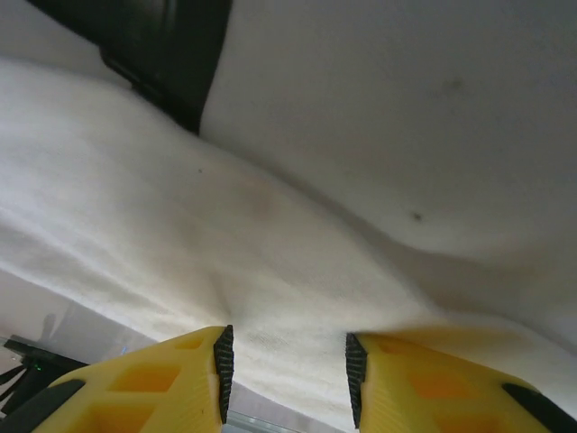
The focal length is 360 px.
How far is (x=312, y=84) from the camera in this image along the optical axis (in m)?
0.052

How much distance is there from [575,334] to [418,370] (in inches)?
1.24

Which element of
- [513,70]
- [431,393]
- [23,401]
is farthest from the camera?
[23,401]

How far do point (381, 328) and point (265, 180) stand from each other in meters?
0.046

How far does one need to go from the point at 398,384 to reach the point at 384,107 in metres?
0.047

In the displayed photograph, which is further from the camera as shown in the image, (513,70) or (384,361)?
(384,361)

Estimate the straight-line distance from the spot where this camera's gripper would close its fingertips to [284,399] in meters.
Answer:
0.060

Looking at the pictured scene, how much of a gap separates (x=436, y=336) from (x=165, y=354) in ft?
0.193

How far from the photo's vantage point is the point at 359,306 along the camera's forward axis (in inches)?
3.14

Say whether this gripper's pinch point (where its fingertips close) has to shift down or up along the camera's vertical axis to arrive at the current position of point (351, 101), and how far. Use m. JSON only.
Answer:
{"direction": "up", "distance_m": 0.050}

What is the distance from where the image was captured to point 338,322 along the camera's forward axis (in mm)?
88

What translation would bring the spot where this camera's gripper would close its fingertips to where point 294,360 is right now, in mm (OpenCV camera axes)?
(1, 11, 17)

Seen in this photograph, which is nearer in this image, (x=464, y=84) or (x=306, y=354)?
(x=464, y=84)

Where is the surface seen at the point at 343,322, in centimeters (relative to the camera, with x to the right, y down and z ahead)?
(1.4, 2.6, 8.7)

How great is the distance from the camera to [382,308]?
7.8 centimetres

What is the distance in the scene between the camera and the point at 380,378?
66mm

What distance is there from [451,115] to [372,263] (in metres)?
0.032

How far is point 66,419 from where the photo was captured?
52 millimetres

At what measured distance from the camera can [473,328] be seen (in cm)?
7.4

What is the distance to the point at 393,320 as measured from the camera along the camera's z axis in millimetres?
80

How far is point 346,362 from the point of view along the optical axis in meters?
0.095

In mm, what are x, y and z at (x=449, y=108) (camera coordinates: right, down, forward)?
(22, -15, 48)

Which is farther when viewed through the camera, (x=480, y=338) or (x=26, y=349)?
(x=26, y=349)

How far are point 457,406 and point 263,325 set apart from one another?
57 mm

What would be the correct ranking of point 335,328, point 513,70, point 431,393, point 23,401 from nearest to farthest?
1. point 513,70
2. point 431,393
3. point 335,328
4. point 23,401

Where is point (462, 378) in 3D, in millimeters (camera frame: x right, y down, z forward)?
(33, 30, 65)

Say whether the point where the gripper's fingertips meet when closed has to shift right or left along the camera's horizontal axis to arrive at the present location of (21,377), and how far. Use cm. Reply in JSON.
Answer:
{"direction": "left", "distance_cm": 31.4}
